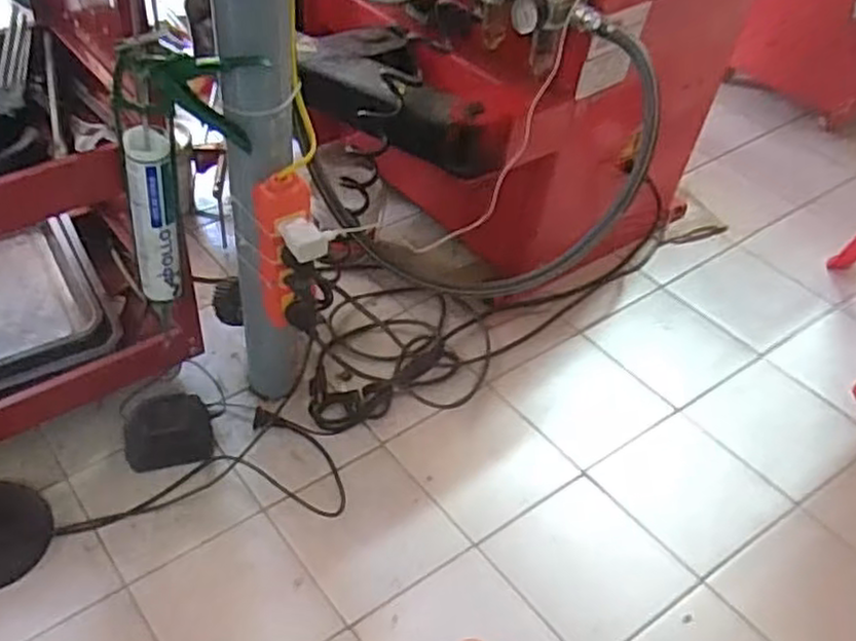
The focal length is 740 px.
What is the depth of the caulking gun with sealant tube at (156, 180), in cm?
83.5
